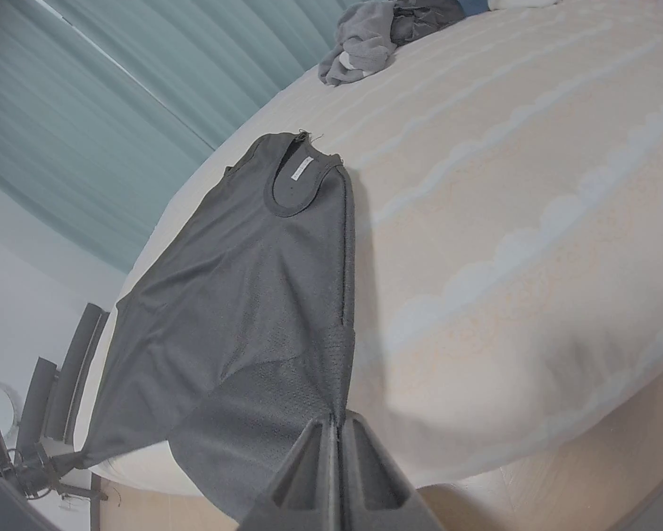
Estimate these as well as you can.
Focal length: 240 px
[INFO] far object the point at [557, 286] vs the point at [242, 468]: the point at [242, 468]
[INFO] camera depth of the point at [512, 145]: 12 cm
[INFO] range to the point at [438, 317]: 10 cm
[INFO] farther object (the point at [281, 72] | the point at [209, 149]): the point at [209, 149]
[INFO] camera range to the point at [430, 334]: 10 cm
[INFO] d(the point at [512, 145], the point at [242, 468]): 24 cm
